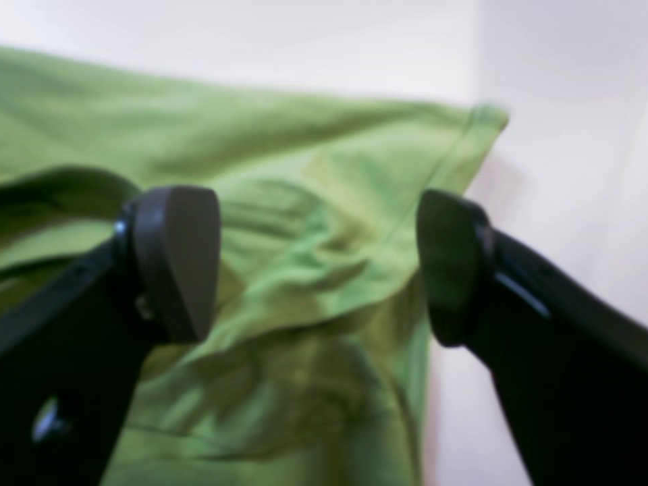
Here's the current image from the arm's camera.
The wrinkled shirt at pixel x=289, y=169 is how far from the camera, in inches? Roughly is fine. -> 7 inches
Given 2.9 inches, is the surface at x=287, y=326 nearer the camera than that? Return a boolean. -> false
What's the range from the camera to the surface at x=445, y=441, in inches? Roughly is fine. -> 7 inches
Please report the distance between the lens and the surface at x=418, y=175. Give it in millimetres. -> 173 millimetres
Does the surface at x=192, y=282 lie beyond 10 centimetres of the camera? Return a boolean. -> false
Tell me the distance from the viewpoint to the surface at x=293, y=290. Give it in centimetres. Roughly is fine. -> 15 centimetres
